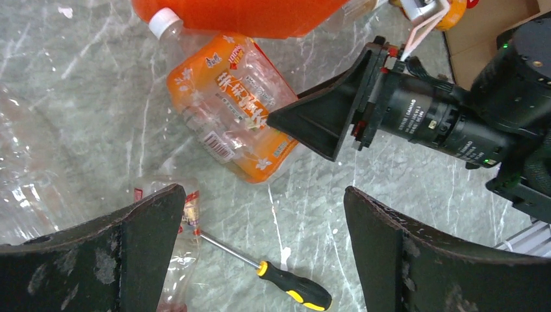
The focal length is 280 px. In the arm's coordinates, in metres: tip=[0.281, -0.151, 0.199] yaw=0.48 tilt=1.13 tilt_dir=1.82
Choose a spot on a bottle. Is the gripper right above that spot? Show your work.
Bottle: pixel (226, 84)
Spot straight below the gripper: (196, 200)
Gap right in the picture ≈ 0.008 m
Gap up in the picture ≈ 0.109 m
Picture right, in the arm's axes = (cos(yaw), sin(yaw)) = (cos(0.48), sin(0.48)) = (0.887, 0.462)
Picture up, in the arm's axes = (-sin(yaw), cos(yaw)) = (-0.462, 0.887)
Move = gap right · picture right + gap up · picture up = 0.008 · (0.887, 0.462) + 0.109 · (-0.462, 0.887) = (-0.043, 0.100) m
Target = tip + move = (0.281, -0.151) + (-0.043, 0.100) = (0.238, -0.051) m
Length of the move = √((-0.043)² + 0.100²) = 0.109 m
Lined up (within 0.02 m)? 0.109 ≥ 0.02, so no
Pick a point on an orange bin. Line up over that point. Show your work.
Orange bin: pixel (262, 19)
Spot straight below the gripper: (196, 200)
Gap right in the picture ≈ 0.052 m
Gap up in the picture ≈ 0.208 m
Picture right, in the arm's axes = (cos(yaw), sin(yaw)) = (cos(0.48), sin(0.48)) = (0.887, 0.462)
Picture up, in the arm's axes = (-sin(yaw), cos(yaw)) = (-0.462, 0.887)
Move = gap right · picture right + gap up · picture up = 0.052 · (0.887, 0.462) + 0.208 · (-0.462, 0.887) = (-0.050, 0.209) m
Target = tip + move = (0.281, -0.151) + (-0.050, 0.209) = (0.231, 0.058) m
Length of the move = √((-0.050)² + 0.209²) = 0.215 m
Already lined up (within 0.02 m)? 0.215 ≥ 0.02, so no
